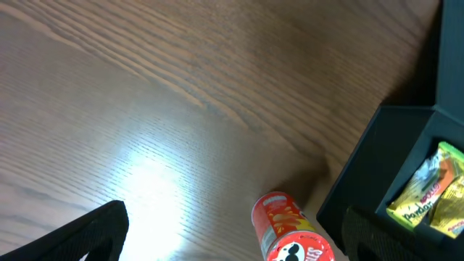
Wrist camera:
Question: From the wrist camera's view, which side of the yellow snack packet at 442,167 faces away from the gripper: left or right?
Answer: Right

Question: To drag the yellow snack packet at 442,167 toward the centre of the photo, which way should it be pulled, left or right?
Answer: Left

